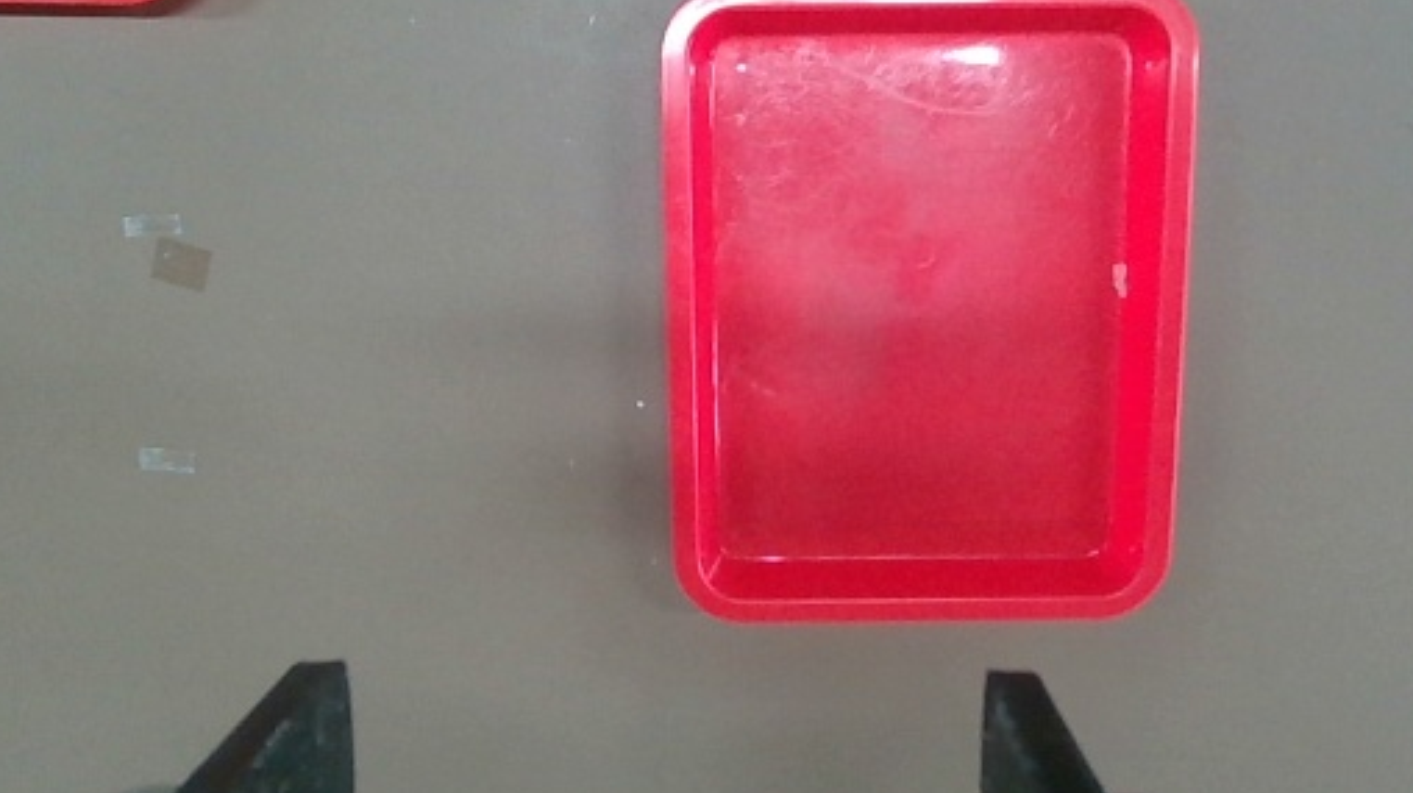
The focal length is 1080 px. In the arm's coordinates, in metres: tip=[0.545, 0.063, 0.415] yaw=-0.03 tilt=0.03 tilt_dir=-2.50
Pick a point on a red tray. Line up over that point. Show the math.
Red tray: pixel (930, 173)
Going straight down, the gripper lands at: (739, 309)
Gap right in the image: about 0.101 m
Gap up in the image: about 0.072 m
Image right, in the arm's axes = (cos(yaw), sin(yaw)) = (cos(-0.03), sin(-0.03)) = (1.000, -0.030)
Image up, in the arm's axes = (-sin(yaw), cos(yaw)) = (0.030, 1.000)
Move = gap right * image right + gap up * image up = 0.101 * (1.000, -0.030) + 0.072 * (0.030, 1.000) = (0.103, 0.069) m
Target = tip + move = (0.545, 0.063) + (0.103, 0.069) = (0.648, 0.132) m
Distance to move = sqrt(0.103^2 + 0.069^2) = 0.124 m
Lined up before moving (within 0.02 m)? 0.124 >= 0.02, so no
